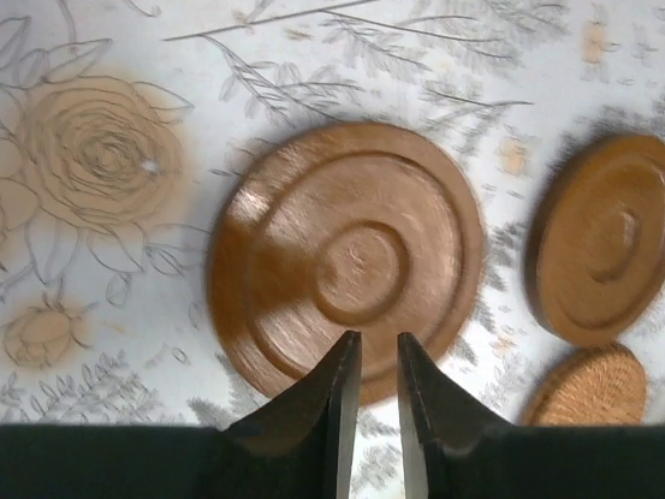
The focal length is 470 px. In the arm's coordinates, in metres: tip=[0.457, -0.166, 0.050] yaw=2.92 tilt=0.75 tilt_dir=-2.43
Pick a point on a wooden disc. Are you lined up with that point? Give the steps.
Wooden disc: pixel (351, 230)
Going straight down, the gripper lands at: (342, 312)
Error right in the picture ≈ 0.005 m
Error up in the picture ≈ 0.029 m
Picture right, in the arm's axes = (cos(yaw), sin(yaw)) = (cos(2.92), sin(2.92)) = (-0.976, 0.220)
Picture up, in the arm's axes = (-sin(yaw), cos(yaw)) = (-0.220, -0.976)
Move = error right × picture right + error up × picture up = 0.005 × (-0.976, 0.220) + 0.029 × (-0.220, -0.976) = (-0.011, -0.027) m
New position = tip + move = (0.457, -0.166) + (-0.011, -0.027) = (0.446, -0.193) m
Distance to move = √((-0.011)² + (-0.027)²) = 0.029 m
Lined up (within 0.02 m)? 0.029 ≥ 0.02, so no
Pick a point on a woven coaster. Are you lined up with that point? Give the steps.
Woven coaster: pixel (597, 387)
Going straight down, the gripper lands at: (342, 312)
Error right in the picture ≈ 0.149 m
Error up in the picture ≈ -0.071 m
Picture right, in the arm's axes = (cos(yaw), sin(yaw)) = (cos(2.92), sin(2.92)) = (-0.976, 0.220)
Picture up, in the arm's axes = (-sin(yaw), cos(yaw)) = (-0.220, -0.976)
Move = error right × picture right + error up × picture up = 0.149 × (-0.976, 0.220) + (-0.071) × (-0.220, -0.976) = (-0.130, 0.102) m
New position = tip + move = (0.457, -0.166) + (-0.130, 0.102) = (0.327, -0.064) m
Distance to move = √((-0.130)² + 0.102²) = 0.165 m
Lined up (within 0.02 m)? 0.165 ≥ 0.02, so no
